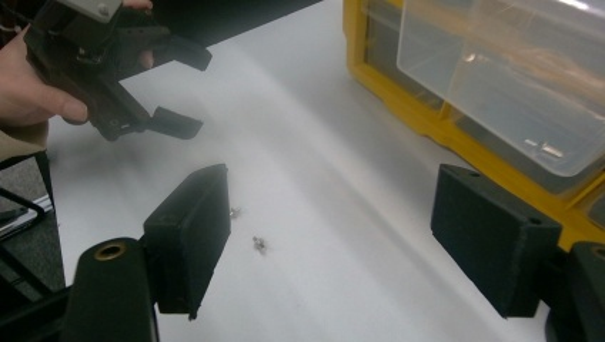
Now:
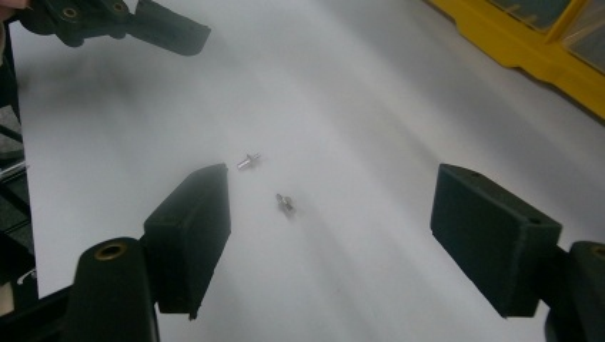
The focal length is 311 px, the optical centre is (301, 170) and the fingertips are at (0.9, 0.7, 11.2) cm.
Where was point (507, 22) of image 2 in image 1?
[415, 104]
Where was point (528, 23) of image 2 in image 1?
[428, 105]
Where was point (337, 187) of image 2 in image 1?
[298, 229]
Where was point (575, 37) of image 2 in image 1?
[456, 117]
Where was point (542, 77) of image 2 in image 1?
[442, 142]
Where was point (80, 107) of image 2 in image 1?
[100, 175]
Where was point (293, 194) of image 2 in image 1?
[265, 236]
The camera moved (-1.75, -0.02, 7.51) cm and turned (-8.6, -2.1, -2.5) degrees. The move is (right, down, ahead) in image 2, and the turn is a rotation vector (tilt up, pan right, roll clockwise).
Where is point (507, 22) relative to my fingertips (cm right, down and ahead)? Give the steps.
Match in image 1: (415, 104)
Lens distortion: small
Without the rotation = (415, 104) rotated by (8.6, 2.1, 2.5) degrees = (438, 58)
Parallax in x = 438 - 507 = -69 px
Pixels from centre = 438 - 301 = 137 px
Depth = (focal length * move right - pixels from centre * move ahead) / parallax = (311 * (-1.75) - 137 * 7.51) / (-69) = (-544.25 - 1028.87) / (-69) = -1573.12 / (-69) = 22.8 cm
Right of the camera ≈ 15.2 cm
Down from the camera ≈ -11.0 cm
From the fingertips = (right, down, depth) - fingertips = (15.2, -11.0, 22.8) - (0.9, 0.7, 11.2) = (14.3, -11.7, 11.6) cm
Between the fingers? no
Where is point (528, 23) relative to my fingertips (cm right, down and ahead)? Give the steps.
Match in image 1: (428, 105)
Lens distortion: small
Without the rotation = (428, 105) rotated by (8.6, 2.1, 2.5) degrees = (451, 59)
Parallax in x = 451 - 528 = -77 px
Pixels from centre = 451 - 301 = 150 px
Depth = (focal length * move right - pixels from centre * move ahead) / parallax = (311 * (-1.75) - 150 * 7.51) / (-77) = (-544.25 - 1126.5) / (-77) = -1670.75 / (-77) = 21.7 cm
Right of the camera ≈ 16.0 cm
Down from the camera ≈ -10.4 cm
From the fingertips = (right, down, depth) - fingertips = (16.0, -10.4, 21.7) - (0.9, 0.7, 11.2) = (15.1, -11.1, 10.5) cm
Between the fingers? no
